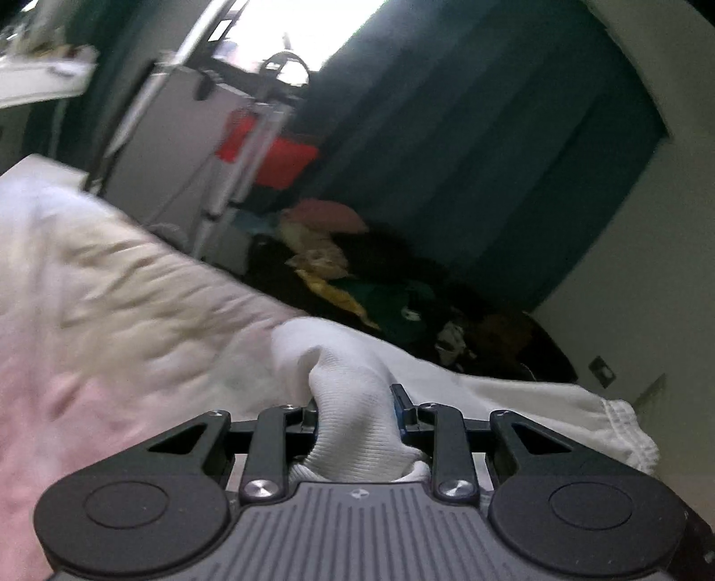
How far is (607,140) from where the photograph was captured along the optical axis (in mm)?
1309

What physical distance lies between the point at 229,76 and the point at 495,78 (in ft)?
4.009

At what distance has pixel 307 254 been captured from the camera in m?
1.150

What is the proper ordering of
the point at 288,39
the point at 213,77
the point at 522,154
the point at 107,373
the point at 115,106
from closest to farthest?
the point at 107,373 < the point at 115,106 < the point at 288,39 < the point at 213,77 < the point at 522,154

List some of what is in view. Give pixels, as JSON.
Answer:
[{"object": "white knit garment", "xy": [357, 410]}]

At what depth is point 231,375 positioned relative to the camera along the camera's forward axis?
1.343 feet

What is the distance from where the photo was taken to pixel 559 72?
1131 millimetres

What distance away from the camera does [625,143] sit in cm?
130.6

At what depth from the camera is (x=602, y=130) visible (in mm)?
1280

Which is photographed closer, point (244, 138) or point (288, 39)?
point (288, 39)

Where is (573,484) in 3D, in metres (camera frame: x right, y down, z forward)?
(0.045, 0.037, 0.053)

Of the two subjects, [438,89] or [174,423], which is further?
[438,89]

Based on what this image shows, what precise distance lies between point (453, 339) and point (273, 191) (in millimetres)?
1009

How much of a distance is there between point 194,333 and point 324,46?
1397mm

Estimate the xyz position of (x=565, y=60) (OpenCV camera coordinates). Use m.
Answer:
(1.030, -1.257, 1.089)

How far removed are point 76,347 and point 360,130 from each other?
1315 millimetres

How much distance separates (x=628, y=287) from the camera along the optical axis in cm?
135.3

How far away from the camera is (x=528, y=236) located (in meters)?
1.598
